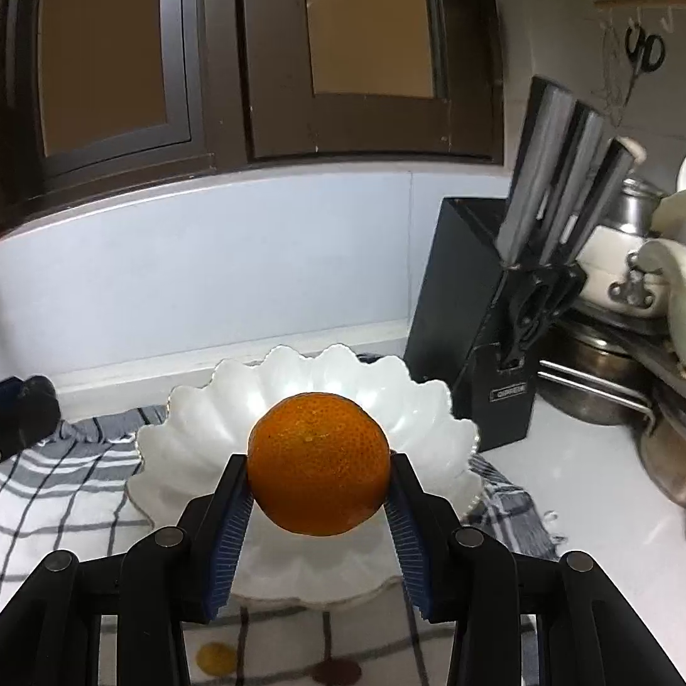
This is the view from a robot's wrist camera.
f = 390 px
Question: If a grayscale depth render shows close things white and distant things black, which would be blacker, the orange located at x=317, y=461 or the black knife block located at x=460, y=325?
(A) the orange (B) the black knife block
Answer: B

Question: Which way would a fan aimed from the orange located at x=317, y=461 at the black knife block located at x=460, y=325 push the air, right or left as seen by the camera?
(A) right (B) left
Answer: A

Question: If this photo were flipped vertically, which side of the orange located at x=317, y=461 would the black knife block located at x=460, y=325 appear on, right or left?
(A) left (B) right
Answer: B

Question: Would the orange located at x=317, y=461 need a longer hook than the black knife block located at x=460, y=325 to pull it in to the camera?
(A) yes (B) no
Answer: B

